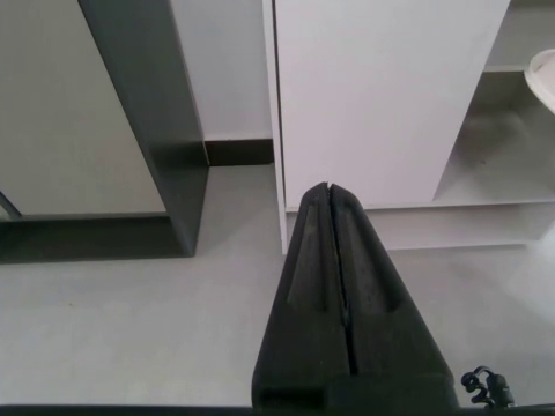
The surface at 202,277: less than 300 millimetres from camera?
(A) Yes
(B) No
B
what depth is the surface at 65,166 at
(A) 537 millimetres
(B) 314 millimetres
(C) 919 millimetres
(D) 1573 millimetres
A
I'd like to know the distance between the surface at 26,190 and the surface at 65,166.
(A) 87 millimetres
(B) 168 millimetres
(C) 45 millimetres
A
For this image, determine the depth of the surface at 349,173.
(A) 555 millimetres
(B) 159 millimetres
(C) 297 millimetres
A
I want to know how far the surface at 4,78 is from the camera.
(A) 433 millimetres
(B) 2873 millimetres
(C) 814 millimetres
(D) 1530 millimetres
A
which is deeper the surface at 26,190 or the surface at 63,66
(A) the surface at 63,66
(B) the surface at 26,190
B
